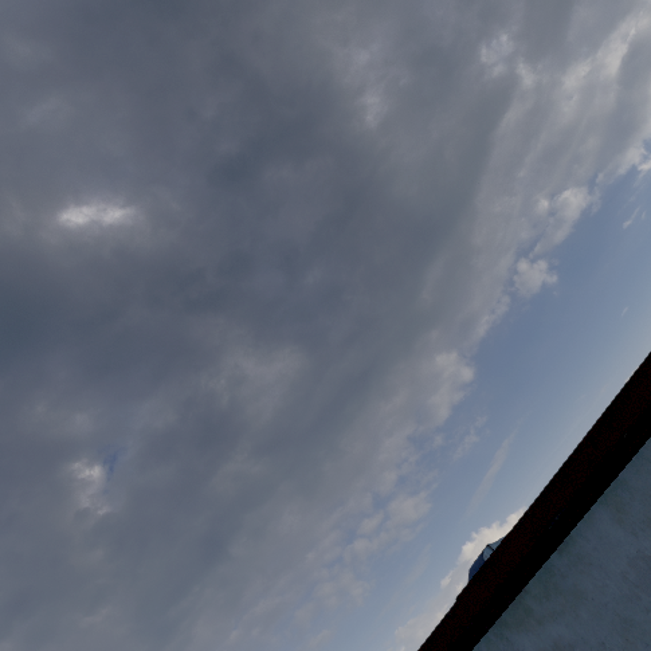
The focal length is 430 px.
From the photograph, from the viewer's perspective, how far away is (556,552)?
2941 mm

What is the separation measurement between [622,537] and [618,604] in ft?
1.33

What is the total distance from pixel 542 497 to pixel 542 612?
787 millimetres

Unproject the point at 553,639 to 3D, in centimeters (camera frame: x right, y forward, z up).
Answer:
(153, 289, -211)

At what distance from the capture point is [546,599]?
295cm

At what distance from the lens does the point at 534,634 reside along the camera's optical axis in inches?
117

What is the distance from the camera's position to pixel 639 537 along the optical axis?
2641 millimetres

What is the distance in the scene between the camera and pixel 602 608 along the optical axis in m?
2.73

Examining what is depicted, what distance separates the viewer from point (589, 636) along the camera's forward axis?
2.76m

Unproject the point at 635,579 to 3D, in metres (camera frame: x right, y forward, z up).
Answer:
(1.89, 2.63, -1.55)

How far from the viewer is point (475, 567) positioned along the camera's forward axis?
589 centimetres

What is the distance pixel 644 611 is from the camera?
2.58 m

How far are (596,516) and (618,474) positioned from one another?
0.33 metres

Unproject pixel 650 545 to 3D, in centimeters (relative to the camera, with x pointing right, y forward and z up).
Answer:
(196, 260, -133)

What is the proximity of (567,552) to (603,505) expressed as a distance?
0.42m

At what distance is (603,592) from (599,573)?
108mm

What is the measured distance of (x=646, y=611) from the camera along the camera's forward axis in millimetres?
2580
